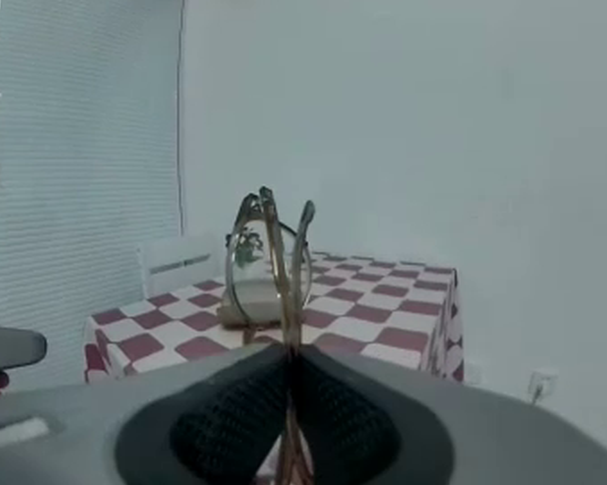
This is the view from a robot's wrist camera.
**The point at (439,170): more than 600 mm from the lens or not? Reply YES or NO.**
YES

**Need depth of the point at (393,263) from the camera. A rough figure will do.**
roughly 873 mm

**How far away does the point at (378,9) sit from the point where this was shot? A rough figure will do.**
roughly 754 mm

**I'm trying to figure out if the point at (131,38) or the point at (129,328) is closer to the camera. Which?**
the point at (129,328)

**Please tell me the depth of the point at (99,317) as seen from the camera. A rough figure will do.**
roughly 503 mm

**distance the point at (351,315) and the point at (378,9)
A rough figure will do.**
roughly 1021 mm

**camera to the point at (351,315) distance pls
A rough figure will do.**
roughly 540 mm

